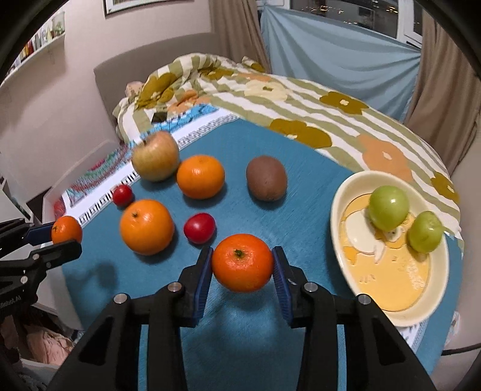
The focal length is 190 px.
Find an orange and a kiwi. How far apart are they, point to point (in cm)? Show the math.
Orange: at (201, 175), depth ≈ 19.9 cm
Kiwi: at (266, 174), depth ≈ 20.5 cm
Gap in the image plane ≈ 7.2 cm
Depth gap = 20.5 - 19.9 = 0.6 cm
Straight-line distance = √(gap in the image plane² + depth gap²) = √(7.2² + 0.6²) = 7.2 cm
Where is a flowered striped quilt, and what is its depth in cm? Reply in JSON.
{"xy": [346, 130], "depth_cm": 63.6}
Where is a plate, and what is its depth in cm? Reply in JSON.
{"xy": [364, 182], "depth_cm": 20.3}
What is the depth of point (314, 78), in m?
1.15
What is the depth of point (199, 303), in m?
0.07
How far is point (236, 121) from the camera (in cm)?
34.8
